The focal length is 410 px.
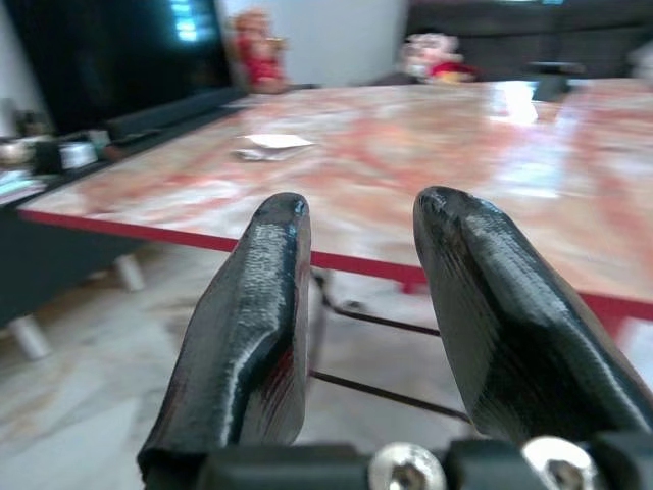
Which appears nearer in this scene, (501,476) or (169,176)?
(501,476)

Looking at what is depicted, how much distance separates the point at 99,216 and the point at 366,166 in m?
0.333

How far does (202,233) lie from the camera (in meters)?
0.414

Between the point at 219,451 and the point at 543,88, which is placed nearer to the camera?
the point at 219,451

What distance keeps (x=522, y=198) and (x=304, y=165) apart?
11.11 inches

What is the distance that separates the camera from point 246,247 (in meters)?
0.069

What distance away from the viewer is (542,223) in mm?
360

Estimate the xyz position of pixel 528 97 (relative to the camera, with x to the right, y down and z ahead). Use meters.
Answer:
(0.397, -0.276, 0.810)

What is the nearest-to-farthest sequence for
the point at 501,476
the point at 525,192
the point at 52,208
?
the point at 501,476
the point at 525,192
the point at 52,208

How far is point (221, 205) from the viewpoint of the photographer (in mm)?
473

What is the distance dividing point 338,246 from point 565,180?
26.2 centimetres

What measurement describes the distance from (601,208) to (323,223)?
0.832ft

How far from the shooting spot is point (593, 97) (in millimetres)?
764

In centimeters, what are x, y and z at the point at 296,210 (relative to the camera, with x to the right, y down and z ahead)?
(-0.6, -0.5, 8.1)

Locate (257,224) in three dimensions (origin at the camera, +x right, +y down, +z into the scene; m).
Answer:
(-0.012, -0.003, 0.076)

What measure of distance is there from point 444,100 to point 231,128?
0.443 m

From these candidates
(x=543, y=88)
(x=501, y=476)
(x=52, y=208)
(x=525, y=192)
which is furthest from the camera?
(x=543, y=88)

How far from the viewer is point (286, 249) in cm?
6.7

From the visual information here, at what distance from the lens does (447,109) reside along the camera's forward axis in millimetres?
788

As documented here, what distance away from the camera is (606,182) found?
1.378 ft

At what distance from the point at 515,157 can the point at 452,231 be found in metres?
0.493

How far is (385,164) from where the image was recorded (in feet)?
1.756

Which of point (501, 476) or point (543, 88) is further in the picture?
point (543, 88)
